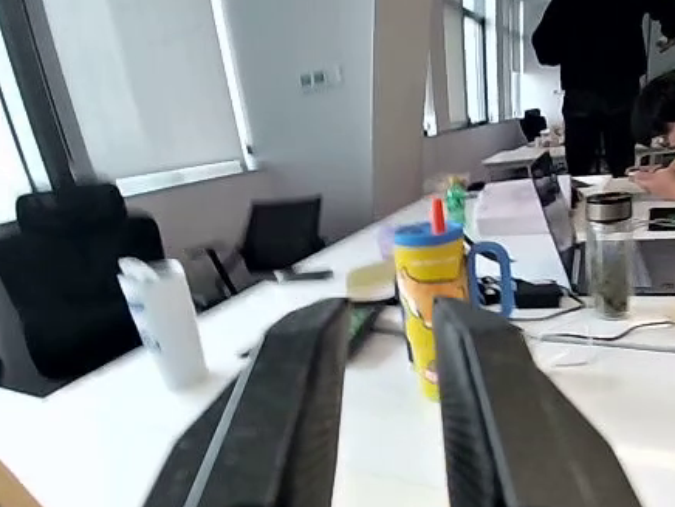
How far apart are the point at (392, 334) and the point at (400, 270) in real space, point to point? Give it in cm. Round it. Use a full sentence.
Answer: The real-world distance between the point at (392, 334) and the point at (400, 270) is approximately 26 cm.
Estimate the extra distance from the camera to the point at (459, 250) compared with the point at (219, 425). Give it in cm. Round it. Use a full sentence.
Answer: Relative to the point at (219, 425), the point at (459, 250) is further back by 45 cm.
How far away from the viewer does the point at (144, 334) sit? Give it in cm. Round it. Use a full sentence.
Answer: The distance from the camera to the point at (144, 334) comes out to 71 cm.
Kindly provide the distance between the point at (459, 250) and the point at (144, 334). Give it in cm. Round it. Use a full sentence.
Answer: The direct distance between the point at (459, 250) and the point at (144, 334) works out to 47 cm.
